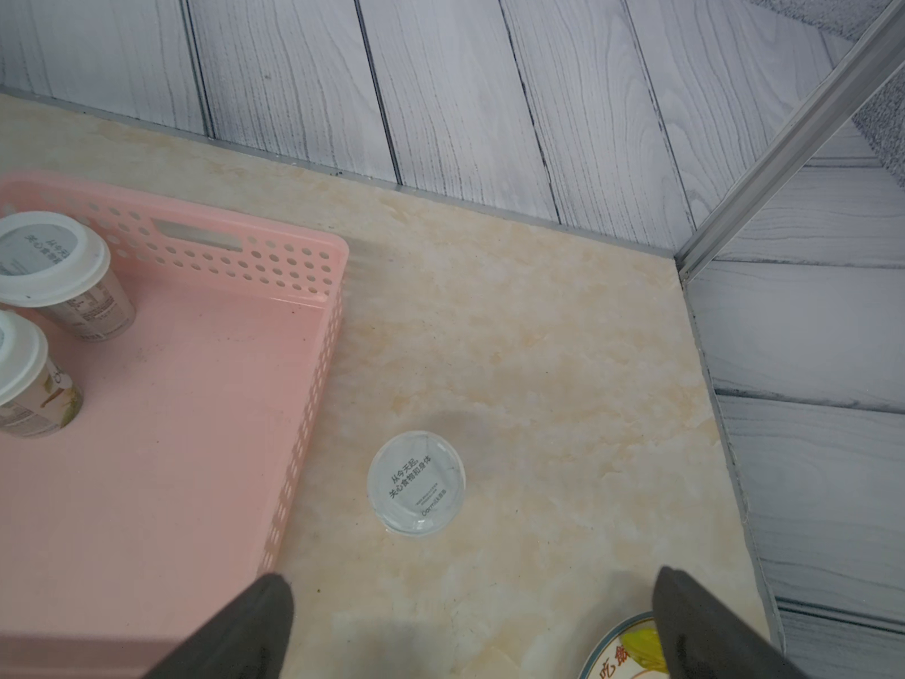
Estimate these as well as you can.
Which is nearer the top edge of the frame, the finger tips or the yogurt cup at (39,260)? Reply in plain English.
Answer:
The yogurt cup at (39,260) is closer to the top edge than the finger tips.
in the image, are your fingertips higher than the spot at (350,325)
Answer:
No.
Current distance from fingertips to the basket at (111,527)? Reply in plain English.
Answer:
approx 30.9 cm
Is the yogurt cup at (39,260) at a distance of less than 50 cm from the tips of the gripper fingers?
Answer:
Yes.
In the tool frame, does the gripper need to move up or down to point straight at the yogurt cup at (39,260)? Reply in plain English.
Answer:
Move up.
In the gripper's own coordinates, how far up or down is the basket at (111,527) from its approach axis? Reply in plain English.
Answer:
Go 12.6 cm down.
